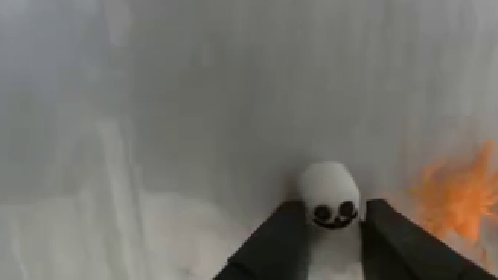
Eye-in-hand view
(1) To bring the orange spider to the middle of the view, should the image content be dragged right or left?
Solution: left
(2) To grab the orange spider, should the gripper move toward the left or right side of the image?
Solution: right
